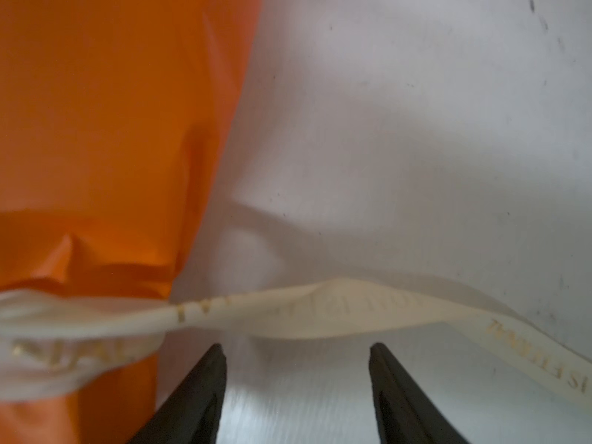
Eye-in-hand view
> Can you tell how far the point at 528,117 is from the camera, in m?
0.149m
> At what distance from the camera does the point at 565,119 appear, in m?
0.155m
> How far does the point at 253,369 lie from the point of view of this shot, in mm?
116mm
